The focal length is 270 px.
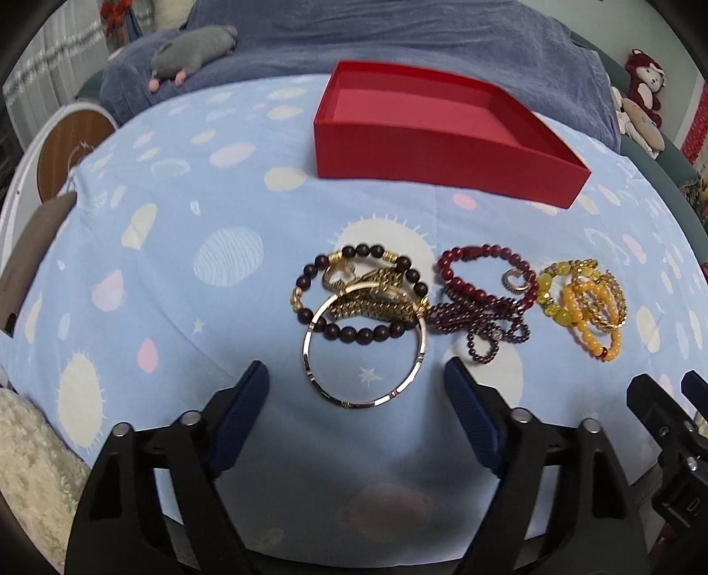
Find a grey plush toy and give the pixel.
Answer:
[194, 48]

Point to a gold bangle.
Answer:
(366, 345)

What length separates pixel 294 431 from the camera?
0.349ft

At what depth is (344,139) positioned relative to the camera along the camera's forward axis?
0.546 feet

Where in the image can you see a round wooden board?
[71, 146]

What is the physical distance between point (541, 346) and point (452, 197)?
0.126 metres

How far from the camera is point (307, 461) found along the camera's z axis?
0.099 metres

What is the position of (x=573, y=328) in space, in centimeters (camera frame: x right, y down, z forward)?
(14.4, 2.7, 13.5)

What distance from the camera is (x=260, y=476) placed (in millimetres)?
93

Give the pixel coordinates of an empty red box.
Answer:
(447, 132)

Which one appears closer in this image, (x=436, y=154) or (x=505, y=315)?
(x=505, y=315)

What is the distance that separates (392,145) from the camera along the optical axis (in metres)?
0.169

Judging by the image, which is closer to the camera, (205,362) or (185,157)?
(205,362)

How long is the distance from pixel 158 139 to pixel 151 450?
393 millimetres

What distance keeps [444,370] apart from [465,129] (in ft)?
0.937

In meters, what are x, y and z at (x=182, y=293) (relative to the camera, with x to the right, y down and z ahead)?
(-0.103, 0.004, 0.140)

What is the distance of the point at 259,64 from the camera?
0.652m

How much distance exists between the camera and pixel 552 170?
0.167m

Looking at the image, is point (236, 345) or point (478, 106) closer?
point (236, 345)

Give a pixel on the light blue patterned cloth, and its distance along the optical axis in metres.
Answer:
[186,274], 0.147 metres

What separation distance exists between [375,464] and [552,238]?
205 mm

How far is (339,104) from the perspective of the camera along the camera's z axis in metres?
0.286
